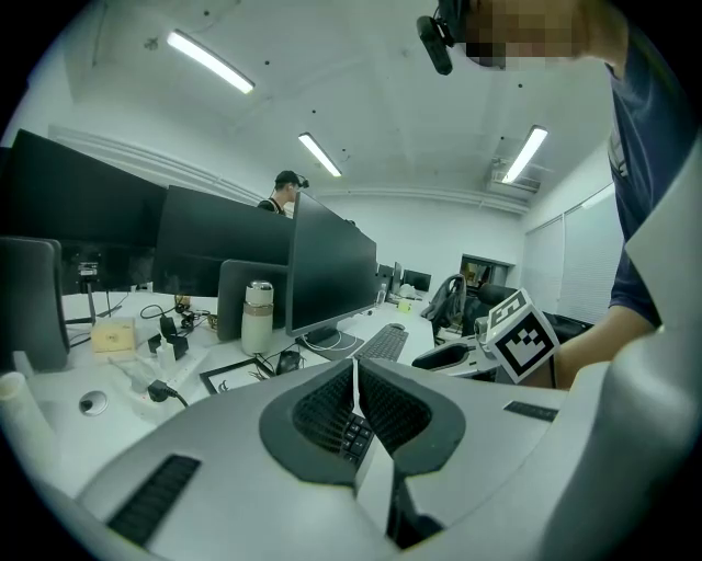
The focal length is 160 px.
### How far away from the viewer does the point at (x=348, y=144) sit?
~2.74 m.

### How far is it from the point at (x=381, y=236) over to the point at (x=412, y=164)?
~1.71 m.

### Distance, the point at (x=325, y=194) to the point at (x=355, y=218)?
~1.18 m.

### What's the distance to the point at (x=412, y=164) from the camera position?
~2.97 m.

